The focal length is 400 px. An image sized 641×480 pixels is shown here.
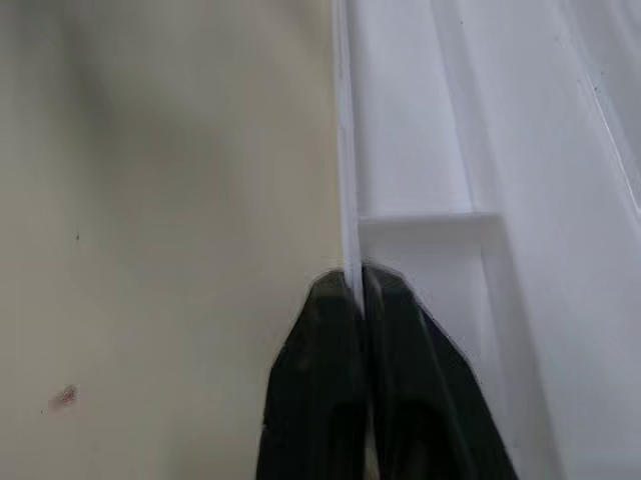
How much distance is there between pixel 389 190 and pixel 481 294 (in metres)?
0.039

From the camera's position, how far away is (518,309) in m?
0.103

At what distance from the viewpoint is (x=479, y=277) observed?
0.107 m

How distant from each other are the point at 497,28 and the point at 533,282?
92 mm

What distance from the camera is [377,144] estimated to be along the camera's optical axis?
0.402ft

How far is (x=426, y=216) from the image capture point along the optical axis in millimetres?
114

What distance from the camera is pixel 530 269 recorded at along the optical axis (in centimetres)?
10.7

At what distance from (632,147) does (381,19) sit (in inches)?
3.62

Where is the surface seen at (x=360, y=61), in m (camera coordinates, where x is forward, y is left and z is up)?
(0.135, -0.015, 0.062)

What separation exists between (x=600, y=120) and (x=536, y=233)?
0.150ft

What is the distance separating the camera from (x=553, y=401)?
0.305ft

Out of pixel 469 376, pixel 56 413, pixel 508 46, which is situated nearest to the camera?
pixel 469 376

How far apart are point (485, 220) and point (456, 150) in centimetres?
2.5

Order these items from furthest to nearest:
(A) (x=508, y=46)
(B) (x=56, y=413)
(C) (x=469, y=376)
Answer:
(A) (x=508, y=46)
(B) (x=56, y=413)
(C) (x=469, y=376)

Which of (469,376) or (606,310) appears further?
(606,310)

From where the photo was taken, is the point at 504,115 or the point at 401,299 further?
the point at 504,115

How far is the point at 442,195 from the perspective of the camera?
117 millimetres

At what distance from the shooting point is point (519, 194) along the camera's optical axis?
11.6cm

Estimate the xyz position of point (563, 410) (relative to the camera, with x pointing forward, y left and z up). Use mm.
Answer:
(92, -58, -40)

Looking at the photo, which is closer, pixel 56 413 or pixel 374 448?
pixel 374 448

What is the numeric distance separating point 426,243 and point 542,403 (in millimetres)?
48

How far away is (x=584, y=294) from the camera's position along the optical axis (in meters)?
0.103

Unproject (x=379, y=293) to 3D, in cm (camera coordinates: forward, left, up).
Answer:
(7.7, -1.2, -1.0)
